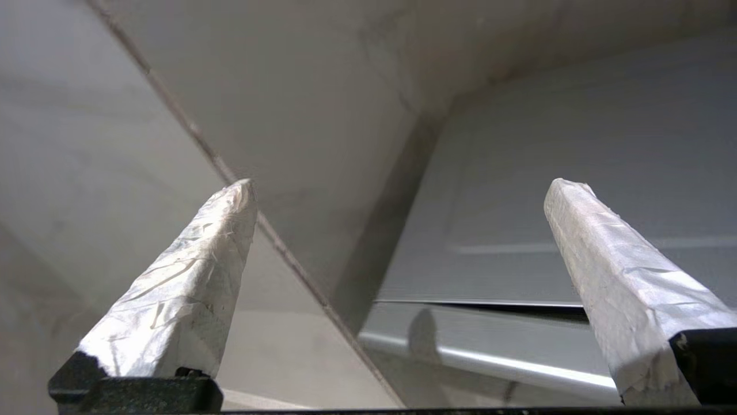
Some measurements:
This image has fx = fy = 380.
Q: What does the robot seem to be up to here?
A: It may be approaching the grey panelled object with its gripper open, but the exact task isn't clear.
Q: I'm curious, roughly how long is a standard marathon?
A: A standard marathon is about 42.2 kilometres long.
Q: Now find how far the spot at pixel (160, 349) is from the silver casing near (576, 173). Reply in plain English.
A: I get 0.274 m.
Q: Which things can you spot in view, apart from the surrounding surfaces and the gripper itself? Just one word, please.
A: Panel
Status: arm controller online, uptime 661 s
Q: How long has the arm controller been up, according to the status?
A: 661 s
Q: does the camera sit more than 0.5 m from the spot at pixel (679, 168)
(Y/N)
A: N
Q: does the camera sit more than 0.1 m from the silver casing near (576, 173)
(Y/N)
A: Y
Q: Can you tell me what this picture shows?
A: Two gripper fingers wrapped in whitish tape reach into view in front of a grey metallic panel and a pale, smudged surface with a thin seam running across it.
